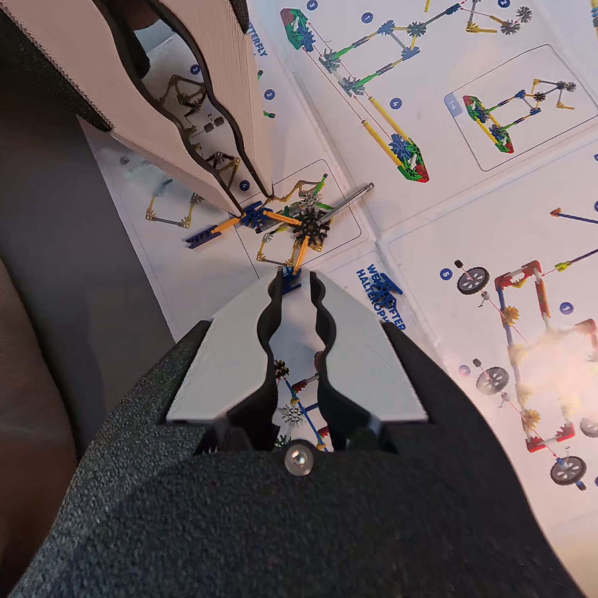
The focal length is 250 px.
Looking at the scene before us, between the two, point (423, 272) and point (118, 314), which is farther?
point (118, 314)

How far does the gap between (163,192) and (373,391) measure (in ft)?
0.587

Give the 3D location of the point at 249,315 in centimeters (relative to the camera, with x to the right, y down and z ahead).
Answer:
(-2.0, 0.7, 9.9)

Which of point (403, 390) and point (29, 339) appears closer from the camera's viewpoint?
point (403, 390)

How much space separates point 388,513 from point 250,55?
0.505 feet

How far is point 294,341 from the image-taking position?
0.515 ft

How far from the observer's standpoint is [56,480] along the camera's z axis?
157 millimetres

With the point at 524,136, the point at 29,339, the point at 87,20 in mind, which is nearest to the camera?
the point at 87,20

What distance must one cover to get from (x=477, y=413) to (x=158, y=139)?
0.151 metres

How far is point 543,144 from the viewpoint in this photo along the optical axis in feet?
0.470

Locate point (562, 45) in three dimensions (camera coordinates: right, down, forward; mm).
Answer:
(151, -145, 144)

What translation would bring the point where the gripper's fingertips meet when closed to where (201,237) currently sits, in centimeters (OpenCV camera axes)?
(-6.4, -2.6, 1.3)

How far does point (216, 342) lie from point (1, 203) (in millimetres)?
227

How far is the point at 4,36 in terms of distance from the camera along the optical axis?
0.081 m

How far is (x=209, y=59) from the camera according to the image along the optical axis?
0.324ft

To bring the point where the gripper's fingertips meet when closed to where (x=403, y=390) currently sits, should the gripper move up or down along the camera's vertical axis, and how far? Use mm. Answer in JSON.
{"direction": "down", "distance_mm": 40}

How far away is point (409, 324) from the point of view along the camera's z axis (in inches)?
5.87

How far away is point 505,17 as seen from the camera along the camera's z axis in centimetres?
14.7

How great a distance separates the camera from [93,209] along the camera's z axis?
0.175m

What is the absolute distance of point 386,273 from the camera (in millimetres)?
152

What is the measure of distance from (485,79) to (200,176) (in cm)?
17.4

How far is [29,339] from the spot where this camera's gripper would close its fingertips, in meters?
0.184

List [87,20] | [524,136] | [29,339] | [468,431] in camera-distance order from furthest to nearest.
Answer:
[29,339] > [524,136] > [87,20] > [468,431]

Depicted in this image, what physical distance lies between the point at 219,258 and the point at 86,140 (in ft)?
0.427

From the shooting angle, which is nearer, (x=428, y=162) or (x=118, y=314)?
(x=428, y=162)

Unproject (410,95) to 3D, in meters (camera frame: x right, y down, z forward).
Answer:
(0.068, -0.124, 0.152)

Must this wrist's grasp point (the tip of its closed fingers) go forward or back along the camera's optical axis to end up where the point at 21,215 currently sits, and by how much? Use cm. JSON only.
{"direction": "forward", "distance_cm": 2.8}
